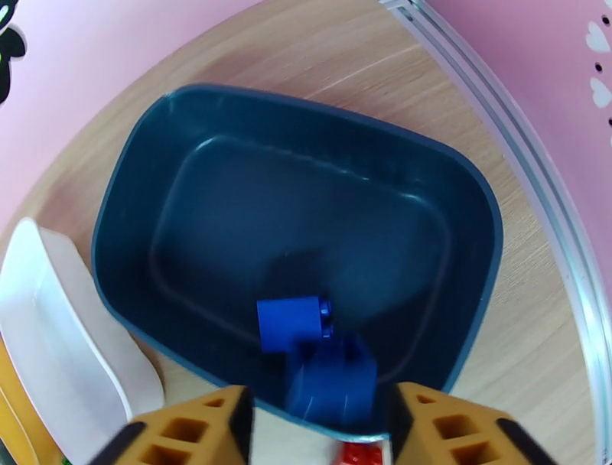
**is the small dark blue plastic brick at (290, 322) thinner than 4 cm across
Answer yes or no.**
yes

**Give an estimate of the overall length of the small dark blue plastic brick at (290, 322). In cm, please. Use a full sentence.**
The longest side of the small dark blue plastic brick at (290, 322) is approximately 4.4 cm.

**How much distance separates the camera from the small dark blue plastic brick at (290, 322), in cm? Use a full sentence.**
From the viewpoint of this photo, the small dark blue plastic brick at (290, 322) is 18.8 cm away.

